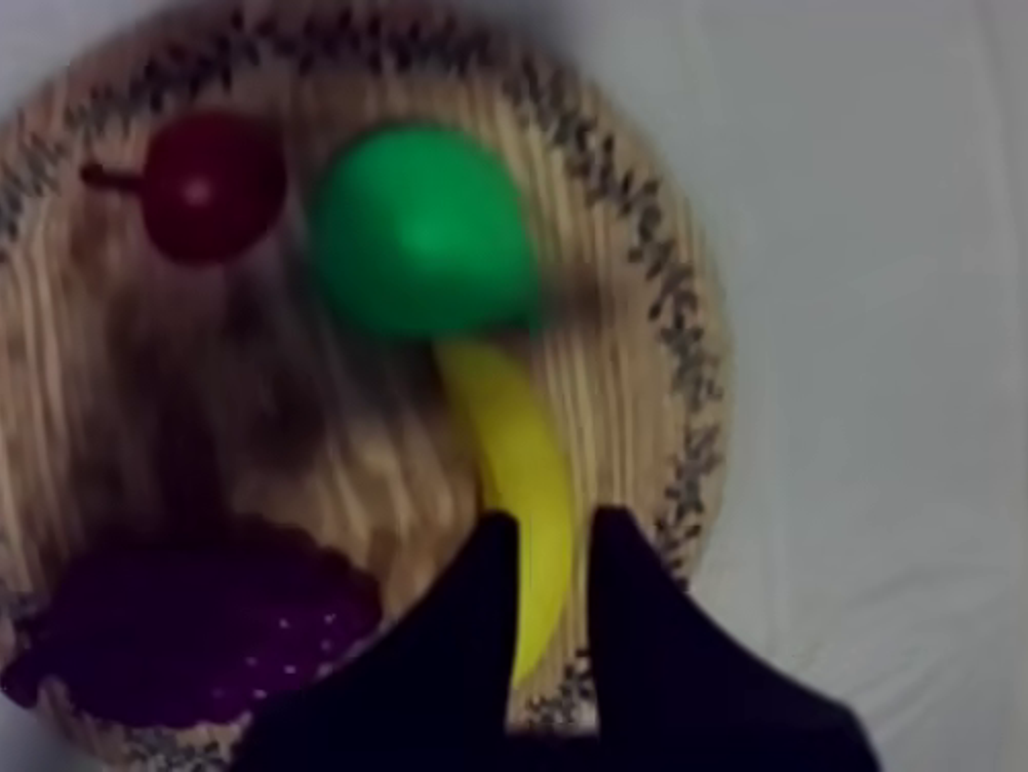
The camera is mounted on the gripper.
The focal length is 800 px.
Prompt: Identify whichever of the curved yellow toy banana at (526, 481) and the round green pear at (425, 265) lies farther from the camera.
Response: The curved yellow toy banana.

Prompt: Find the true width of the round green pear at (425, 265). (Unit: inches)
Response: 2.4 in.

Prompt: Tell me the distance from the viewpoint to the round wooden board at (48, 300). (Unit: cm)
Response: 21.1 cm.

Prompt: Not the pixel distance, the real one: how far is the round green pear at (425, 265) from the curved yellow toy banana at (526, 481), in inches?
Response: 3.1 in.

